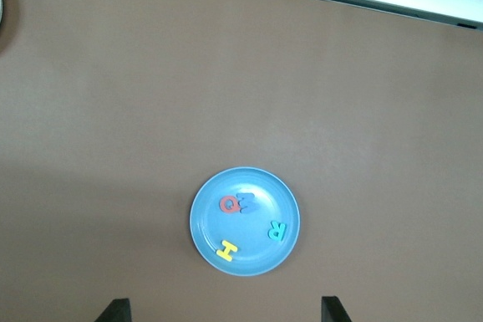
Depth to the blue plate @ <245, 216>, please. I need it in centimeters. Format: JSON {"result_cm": 59.8}
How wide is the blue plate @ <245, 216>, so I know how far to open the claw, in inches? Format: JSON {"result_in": 7.7}
